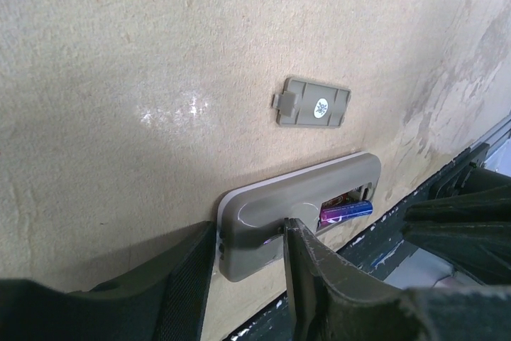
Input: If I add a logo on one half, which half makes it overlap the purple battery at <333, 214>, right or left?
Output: right
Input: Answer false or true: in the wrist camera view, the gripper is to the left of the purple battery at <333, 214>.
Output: true
